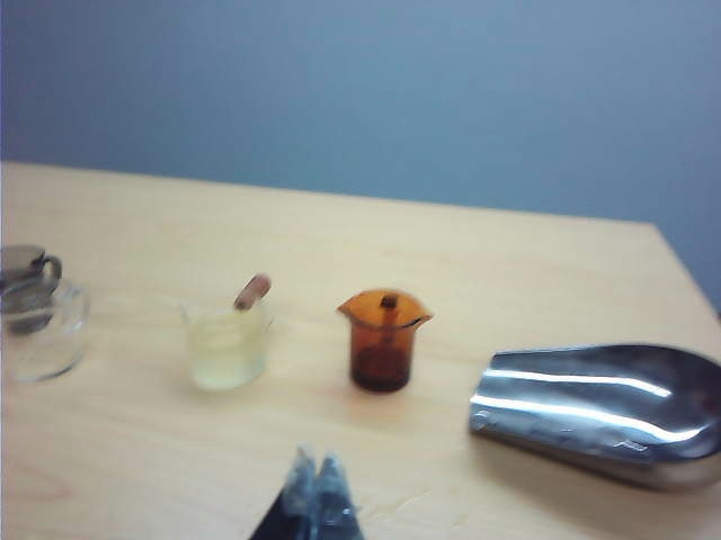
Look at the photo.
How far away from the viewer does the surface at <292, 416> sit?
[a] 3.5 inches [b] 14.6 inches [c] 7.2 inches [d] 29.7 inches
b
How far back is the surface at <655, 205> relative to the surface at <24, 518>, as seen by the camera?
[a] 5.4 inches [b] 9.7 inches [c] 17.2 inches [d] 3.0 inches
c
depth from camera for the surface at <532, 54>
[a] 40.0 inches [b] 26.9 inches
b
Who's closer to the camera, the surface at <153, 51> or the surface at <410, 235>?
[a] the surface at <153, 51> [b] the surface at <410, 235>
b
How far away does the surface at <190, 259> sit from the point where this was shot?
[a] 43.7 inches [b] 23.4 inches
b
